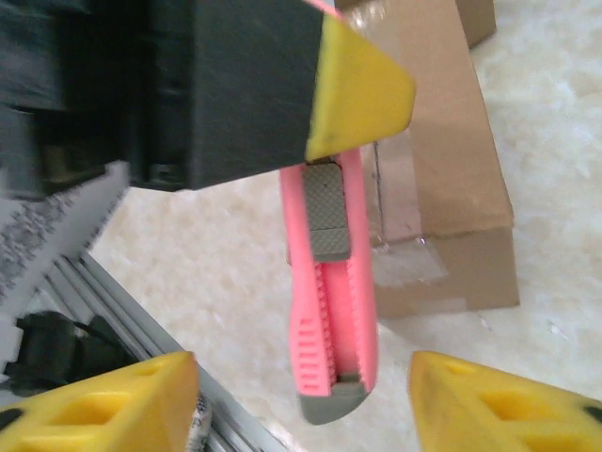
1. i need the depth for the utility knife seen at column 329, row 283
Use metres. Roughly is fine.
Its depth is about 0.14 m.
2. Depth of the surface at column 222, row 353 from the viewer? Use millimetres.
Around 436 mm.
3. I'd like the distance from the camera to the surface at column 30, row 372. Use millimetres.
It's about 375 mm away.
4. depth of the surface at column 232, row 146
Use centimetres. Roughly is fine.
The camera is 10 cm from the surface at column 232, row 146.
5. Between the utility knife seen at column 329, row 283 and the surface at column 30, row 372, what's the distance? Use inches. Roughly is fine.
About 15 in, straight-line.
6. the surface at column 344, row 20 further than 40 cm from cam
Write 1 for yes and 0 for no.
0
